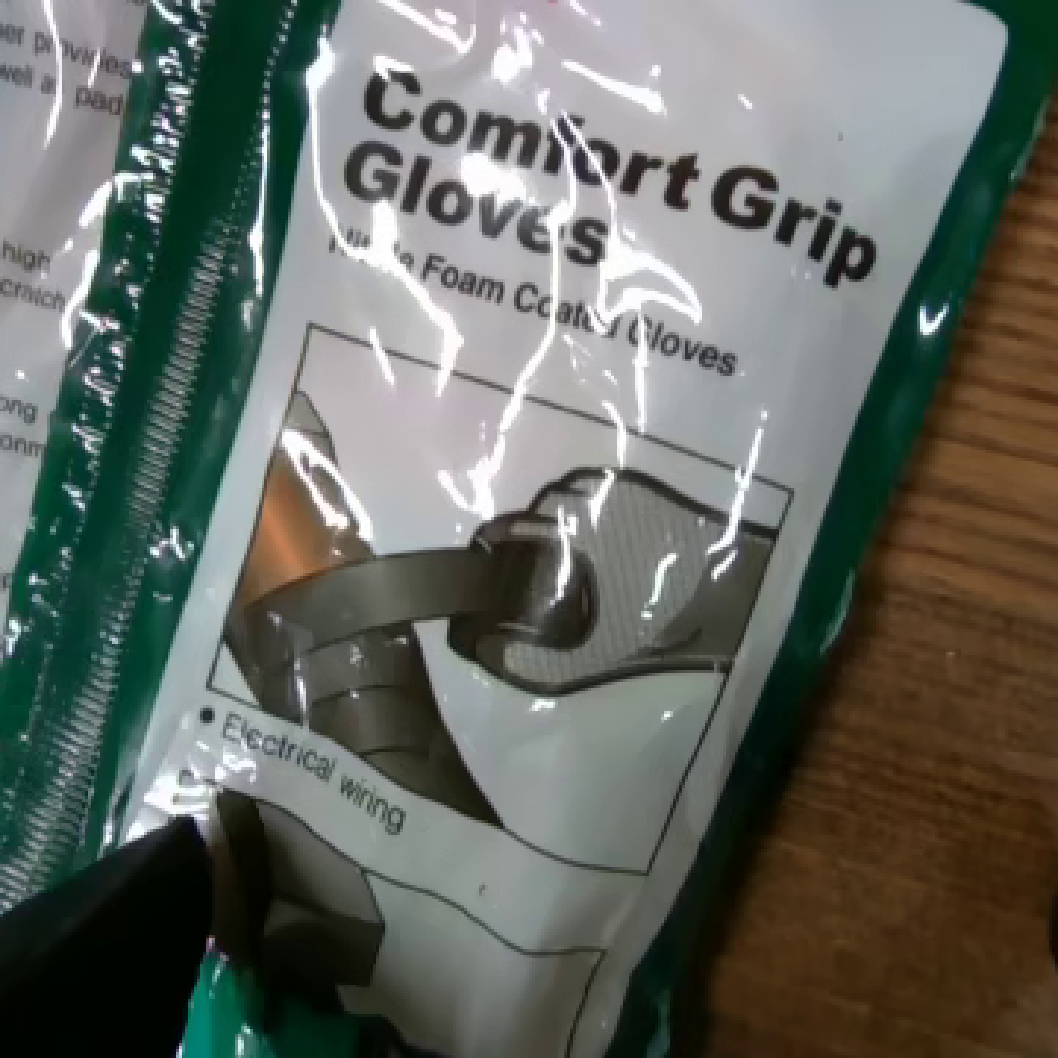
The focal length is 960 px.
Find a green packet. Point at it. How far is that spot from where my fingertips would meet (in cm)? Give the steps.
Where the fingertips would meet: at (629, 877), depth ≈ 9.5 cm
Green packet: at (539, 260), depth ≈ 8.7 cm
Ahead = object depth − fingertip depth = 8.7 − 9.5 = -0.8 cm
Right of the fingertips ≈ -0.8 cm
Down from the fingertips ≈ -5.9 cm
Total distance = √(ahead² + right² + down²) = √((-0.8)² + (-0.8)² + (-5.9)²) = 6.0 cm
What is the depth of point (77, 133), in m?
0.094
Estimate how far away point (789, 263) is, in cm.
8.3
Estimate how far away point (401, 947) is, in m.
0.090
